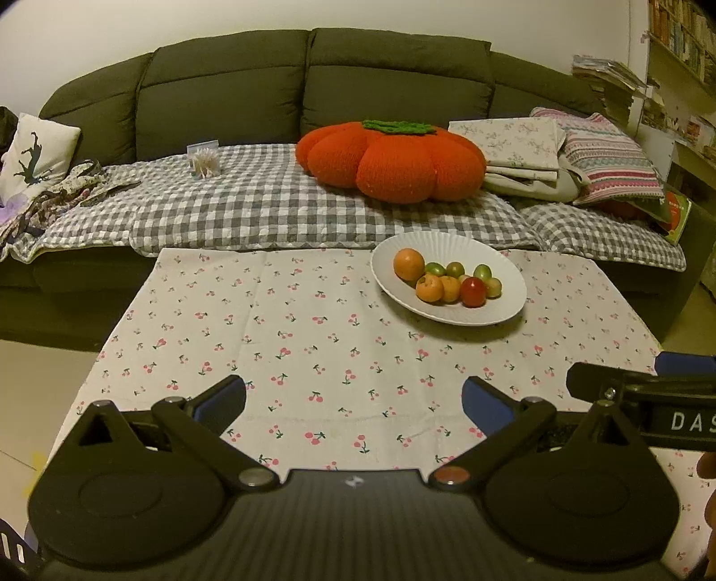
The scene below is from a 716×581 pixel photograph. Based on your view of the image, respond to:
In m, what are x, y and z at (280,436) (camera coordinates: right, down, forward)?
(-0.066, 0.123, 0.279)

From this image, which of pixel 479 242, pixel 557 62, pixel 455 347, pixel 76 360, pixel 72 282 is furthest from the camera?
pixel 557 62

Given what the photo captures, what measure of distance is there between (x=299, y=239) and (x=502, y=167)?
508 mm

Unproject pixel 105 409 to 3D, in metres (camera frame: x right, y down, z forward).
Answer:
(-0.072, 0.032, 0.073)

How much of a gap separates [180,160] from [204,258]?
1.786 ft

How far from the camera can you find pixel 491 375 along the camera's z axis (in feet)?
1.12

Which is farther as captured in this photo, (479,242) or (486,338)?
(479,242)

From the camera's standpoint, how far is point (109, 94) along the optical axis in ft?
2.55

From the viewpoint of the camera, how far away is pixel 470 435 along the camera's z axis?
0.924 ft

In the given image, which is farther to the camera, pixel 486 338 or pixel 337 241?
pixel 337 241

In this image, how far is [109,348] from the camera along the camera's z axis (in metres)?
0.34

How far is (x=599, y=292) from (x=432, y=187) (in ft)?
1.14

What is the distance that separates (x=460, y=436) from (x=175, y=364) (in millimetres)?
308

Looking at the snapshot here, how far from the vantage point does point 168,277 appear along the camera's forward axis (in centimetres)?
46.1

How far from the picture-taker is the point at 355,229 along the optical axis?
1.728 ft

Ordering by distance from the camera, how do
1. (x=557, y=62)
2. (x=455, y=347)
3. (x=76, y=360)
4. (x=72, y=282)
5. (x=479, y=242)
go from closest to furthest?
(x=455, y=347), (x=479, y=242), (x=72, y=282), (x=76, y=360), (x=557, y=62)

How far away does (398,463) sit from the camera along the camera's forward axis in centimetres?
26.0

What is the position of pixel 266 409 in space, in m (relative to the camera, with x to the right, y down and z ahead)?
(-0.084, 0.105, 0.301)

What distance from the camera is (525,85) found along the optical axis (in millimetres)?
862

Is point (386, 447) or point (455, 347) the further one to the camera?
point (455, 347)

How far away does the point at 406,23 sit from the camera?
895 millimetres

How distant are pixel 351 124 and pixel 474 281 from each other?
407 mm

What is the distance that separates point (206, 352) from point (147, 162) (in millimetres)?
849
